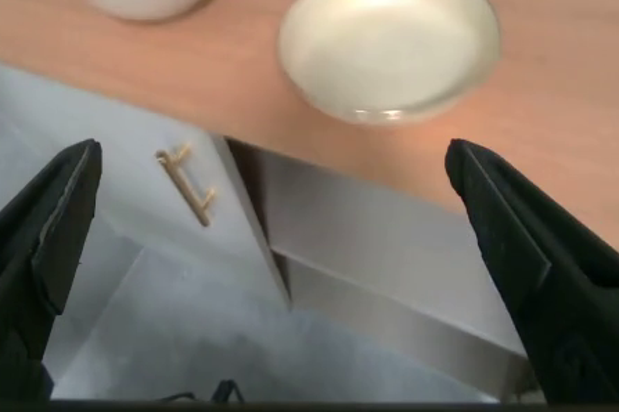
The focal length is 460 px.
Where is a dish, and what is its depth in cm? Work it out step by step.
Location: (387, 39)
Edges: (277, 44), (500, 44)
Apparent span = 500 − 277 = 223 px
Real span ≈ 14.3 cm
Distance from the camera = focal length × real span / apparent span = 460 × 14.3 / 223 = 29.5 cm
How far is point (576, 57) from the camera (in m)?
0.288
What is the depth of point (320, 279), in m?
0.872
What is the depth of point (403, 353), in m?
0.784
